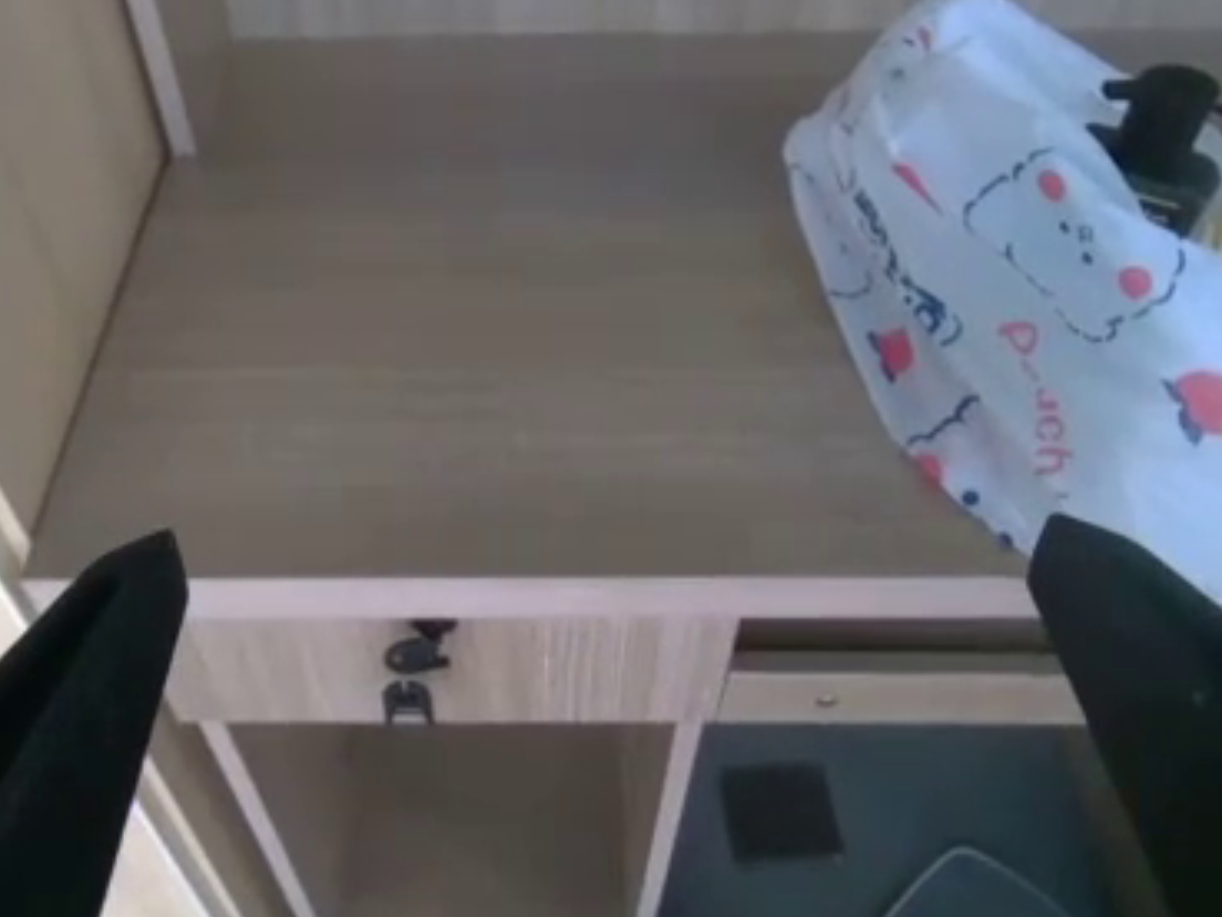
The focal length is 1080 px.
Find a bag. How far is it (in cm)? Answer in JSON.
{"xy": [1094, 390], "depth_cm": 39.0}
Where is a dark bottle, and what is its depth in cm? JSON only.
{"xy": [1170, 94], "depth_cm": 44.5}
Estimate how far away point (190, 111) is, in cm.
62.9
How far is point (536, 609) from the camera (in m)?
0.46
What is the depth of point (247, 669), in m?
0.52
